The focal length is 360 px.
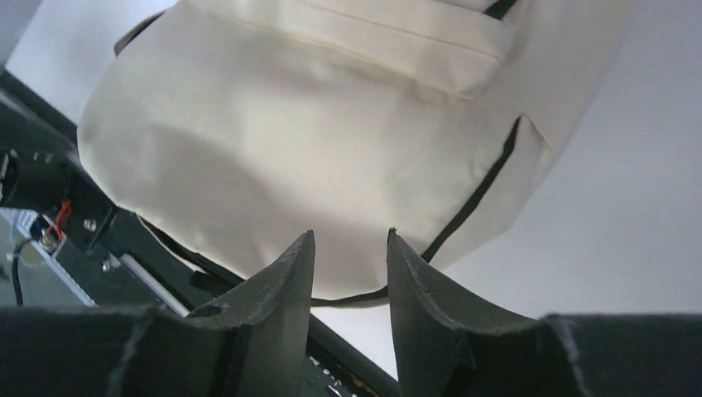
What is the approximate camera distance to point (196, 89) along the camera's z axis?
0.244m

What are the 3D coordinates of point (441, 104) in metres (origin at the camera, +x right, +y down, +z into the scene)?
(0.052, -0.056, 0.213)

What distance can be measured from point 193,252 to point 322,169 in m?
0.093

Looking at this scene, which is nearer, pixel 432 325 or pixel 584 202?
pixel 432 325

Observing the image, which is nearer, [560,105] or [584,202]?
[560,105]

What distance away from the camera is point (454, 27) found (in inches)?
7.79

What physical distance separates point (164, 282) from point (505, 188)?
0.362 m

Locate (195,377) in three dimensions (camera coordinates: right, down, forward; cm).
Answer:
(-1.9, 2.1, 4.2)

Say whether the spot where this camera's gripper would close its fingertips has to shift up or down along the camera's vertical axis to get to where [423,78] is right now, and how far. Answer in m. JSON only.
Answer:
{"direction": "up", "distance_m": 0.088}

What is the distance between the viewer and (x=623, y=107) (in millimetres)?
284

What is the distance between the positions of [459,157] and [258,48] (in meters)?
0.158

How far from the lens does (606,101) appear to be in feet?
0.946

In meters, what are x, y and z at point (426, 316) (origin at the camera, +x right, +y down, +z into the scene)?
(0.014, 0.023, 0.070)

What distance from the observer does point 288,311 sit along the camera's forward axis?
0.084 m

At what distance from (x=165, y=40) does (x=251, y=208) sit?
0.148 m

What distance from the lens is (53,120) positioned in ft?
1.620

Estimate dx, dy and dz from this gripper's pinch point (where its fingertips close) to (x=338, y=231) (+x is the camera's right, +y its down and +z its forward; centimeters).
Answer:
(-0.8, 0.5, 8.6)

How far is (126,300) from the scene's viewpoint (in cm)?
40.2

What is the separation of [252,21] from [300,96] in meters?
0.077

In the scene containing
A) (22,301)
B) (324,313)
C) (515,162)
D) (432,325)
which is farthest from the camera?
(22,301)

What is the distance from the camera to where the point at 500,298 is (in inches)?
11.47

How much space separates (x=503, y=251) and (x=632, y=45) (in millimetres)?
199

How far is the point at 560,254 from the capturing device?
283mm

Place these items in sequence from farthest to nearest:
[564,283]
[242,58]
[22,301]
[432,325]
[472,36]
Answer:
[22,301] > [564,283] > [242,58] > [472,36] > [432,325]

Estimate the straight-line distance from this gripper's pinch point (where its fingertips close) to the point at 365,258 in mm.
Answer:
83

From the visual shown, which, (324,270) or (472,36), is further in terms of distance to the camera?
(324,270)

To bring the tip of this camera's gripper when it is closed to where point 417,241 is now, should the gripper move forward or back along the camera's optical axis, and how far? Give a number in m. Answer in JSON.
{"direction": "forward", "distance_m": 0.077}
